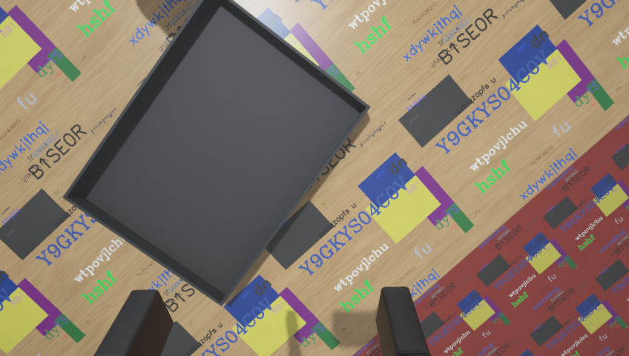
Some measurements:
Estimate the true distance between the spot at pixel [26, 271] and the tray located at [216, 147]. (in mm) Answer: Approx. 220 mm
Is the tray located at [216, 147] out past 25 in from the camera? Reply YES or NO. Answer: NO
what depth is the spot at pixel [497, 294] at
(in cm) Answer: Approx. 101.9 cm
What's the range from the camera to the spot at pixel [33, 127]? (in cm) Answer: Approx. 27.1 cm
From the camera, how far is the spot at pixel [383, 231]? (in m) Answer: Approx. 0.288 m
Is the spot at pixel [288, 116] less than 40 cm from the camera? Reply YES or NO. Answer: YES
